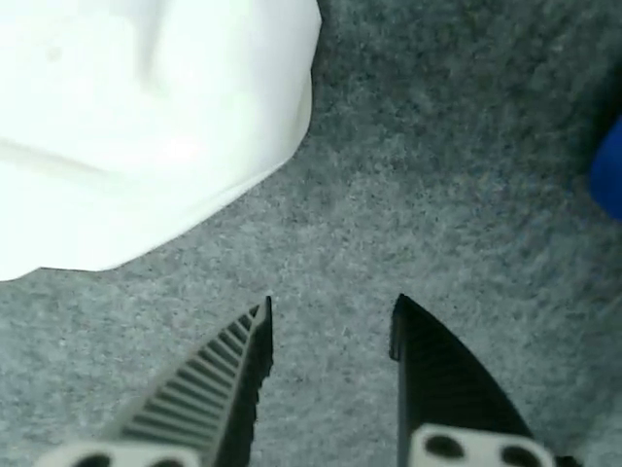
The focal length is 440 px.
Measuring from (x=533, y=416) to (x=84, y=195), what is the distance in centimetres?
23.1

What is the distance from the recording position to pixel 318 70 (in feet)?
0.487

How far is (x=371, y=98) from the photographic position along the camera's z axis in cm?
15.3

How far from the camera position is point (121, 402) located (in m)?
0.206

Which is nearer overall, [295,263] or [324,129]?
[324,129]

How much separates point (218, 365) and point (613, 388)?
0.225 m

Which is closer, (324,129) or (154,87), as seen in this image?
(154,87)

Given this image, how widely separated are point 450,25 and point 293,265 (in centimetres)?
10.3

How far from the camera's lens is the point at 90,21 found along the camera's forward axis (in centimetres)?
12.4

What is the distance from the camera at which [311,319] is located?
0.635 ft

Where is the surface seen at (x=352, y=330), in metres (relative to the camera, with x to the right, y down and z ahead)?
(0.019, 0.043, 0.198)

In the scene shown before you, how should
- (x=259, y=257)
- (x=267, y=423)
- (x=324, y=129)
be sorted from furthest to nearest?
(x=267, y=423), (x=259, y=257), (x=324, y=129)

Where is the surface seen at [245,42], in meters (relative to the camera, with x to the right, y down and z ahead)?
(-0.019, -0.056, 0.127)

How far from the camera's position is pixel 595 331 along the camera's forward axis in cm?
20.6

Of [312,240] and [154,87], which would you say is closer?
[154,87]

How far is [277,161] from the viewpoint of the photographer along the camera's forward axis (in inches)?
5.99

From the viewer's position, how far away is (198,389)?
0.292ft

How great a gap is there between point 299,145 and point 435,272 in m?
0.080

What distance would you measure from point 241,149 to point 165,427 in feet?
0.297

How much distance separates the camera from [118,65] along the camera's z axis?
129 millimetres

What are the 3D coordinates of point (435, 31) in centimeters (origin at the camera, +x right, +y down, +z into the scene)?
(4.2, -6.7, 14.5)

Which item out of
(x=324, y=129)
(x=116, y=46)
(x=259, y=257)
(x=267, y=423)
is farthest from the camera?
(x=267, y=423)
